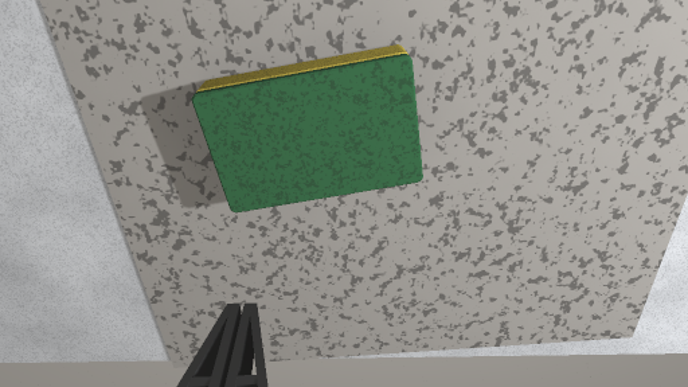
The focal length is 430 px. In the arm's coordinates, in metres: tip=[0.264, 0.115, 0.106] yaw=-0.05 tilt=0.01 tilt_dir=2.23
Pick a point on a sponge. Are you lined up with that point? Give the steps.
Sponge: at (313, 128)
Going straight down, the gripper lands at: (285, 117)
Gap right in the picture ≈ 0.014 m
Gap up in the picture ≈ -0.006 m
Picture right, in the arm's axes = (cos(yaw), sin(yaw)) = (cos(-0.05), sin(-0.05)) = (0.999, -0.050)
Picture up, in the arm's axes = (-sin(yaw), cos(yaw)) = (0.050, 0.999)
Move = gap right · picture right + gap up · picture up = 0.014 · (0.999, -0.050) + (-0.006) · (0.050, 0.999) = (0.014, -0.007) m
New position = tip + move = (0.264, 0.115) + (0.014, -0.007) = (0.278, 0.108) m
Distance to move = √(0.014² + (-0.007)²) = 0.016 m
Lined up (within 0.02 m)? 0.016 < 0.02, so yes
